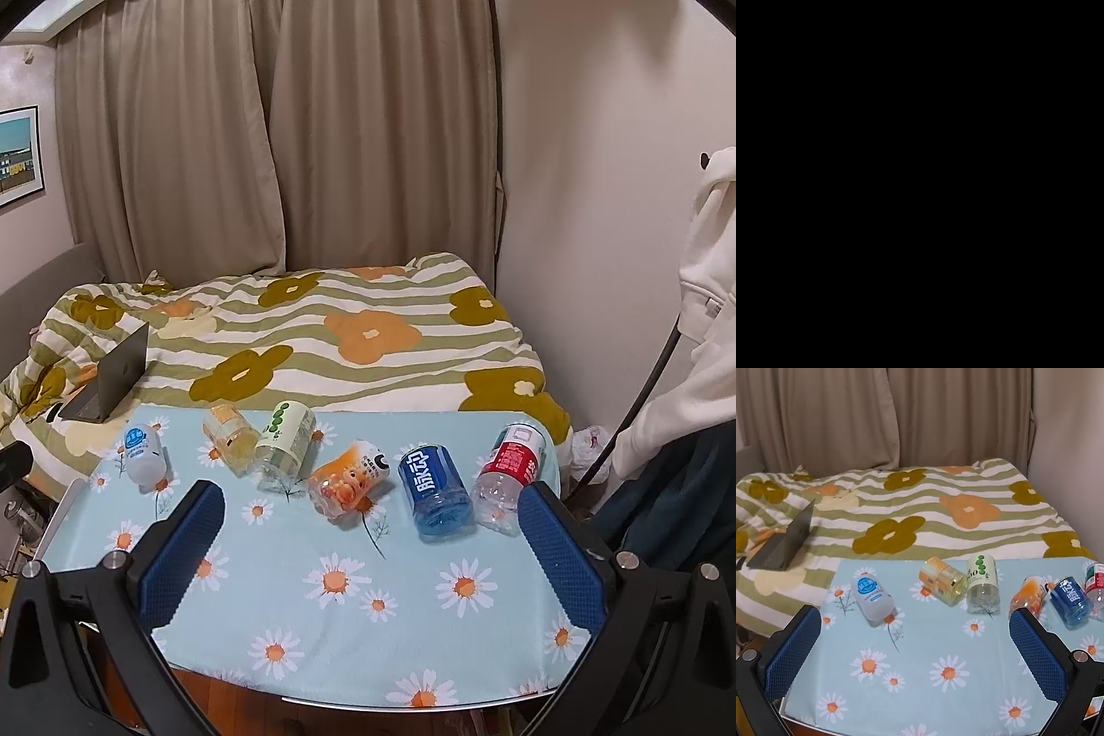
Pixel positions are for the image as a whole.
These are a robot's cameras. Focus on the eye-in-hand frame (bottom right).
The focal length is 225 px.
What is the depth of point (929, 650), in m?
0.355
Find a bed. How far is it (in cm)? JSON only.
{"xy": [918, 510], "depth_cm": 100.0}
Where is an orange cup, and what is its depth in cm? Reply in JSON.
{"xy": [1028, 599], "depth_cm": 35.4}
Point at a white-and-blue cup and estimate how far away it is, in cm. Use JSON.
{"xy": [872, 599], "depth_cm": 37.7}
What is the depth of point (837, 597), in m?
0.452
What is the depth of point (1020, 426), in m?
1.331
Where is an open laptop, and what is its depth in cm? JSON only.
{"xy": [786, 543], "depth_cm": 73.8}
